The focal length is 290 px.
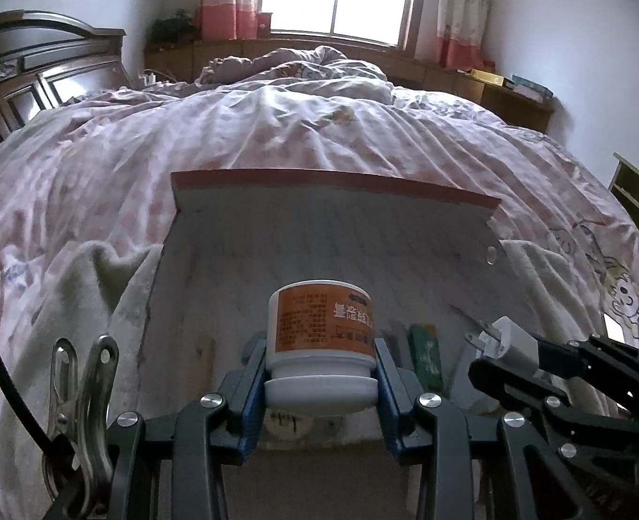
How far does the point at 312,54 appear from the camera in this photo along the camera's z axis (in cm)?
106.7

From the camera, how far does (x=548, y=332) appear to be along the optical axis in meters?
0.239

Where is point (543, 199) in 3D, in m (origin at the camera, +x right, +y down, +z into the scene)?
(0.422, -0.119, 0.417)

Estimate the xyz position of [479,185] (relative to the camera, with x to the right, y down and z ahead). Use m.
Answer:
(0.255, -0.121, 0.403)

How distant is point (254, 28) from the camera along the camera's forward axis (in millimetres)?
1804

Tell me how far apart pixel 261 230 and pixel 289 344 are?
0.523ft

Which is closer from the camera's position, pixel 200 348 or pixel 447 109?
pixel 200 348

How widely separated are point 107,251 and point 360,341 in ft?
0.818

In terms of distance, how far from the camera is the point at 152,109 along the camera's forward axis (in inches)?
20.59

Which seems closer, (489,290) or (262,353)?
(262,353)

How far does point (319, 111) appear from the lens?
472mm

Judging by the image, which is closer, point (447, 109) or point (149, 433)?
point (149, 433)

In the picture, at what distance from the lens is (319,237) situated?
250 millimetres

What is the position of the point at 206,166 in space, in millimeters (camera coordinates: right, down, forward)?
(-154, -128, 360)

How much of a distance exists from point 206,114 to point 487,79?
2.453 metres

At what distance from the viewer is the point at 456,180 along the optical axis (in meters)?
0.408

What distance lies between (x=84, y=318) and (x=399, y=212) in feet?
0.918

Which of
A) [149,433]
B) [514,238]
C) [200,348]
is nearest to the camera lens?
[149,433]

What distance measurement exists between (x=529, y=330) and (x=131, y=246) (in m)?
0.386

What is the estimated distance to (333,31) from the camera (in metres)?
2.059

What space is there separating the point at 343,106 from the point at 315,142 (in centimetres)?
15.1

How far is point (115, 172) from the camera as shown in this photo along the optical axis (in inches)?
12.88

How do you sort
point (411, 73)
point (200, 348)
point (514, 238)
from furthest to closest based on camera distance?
point (411, 73) > point (514, 238) > point (200, 348)
